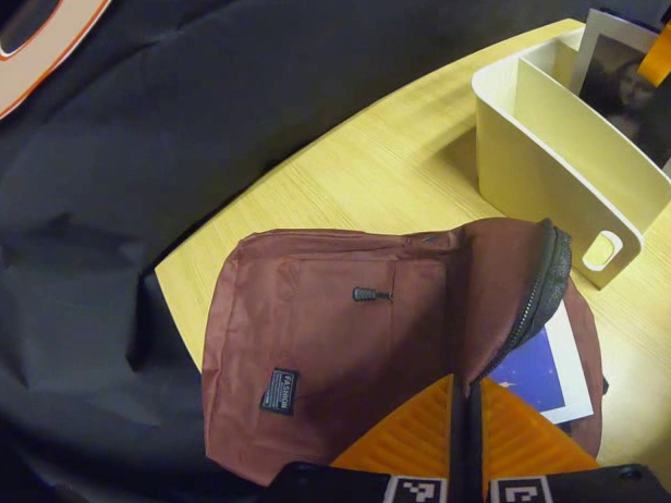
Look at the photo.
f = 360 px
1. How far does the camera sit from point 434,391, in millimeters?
125 mm
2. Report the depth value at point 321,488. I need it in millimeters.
69 mm
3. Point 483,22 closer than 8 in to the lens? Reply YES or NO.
NO
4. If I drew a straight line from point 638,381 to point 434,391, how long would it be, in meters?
0.319 m
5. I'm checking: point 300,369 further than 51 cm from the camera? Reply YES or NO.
NO
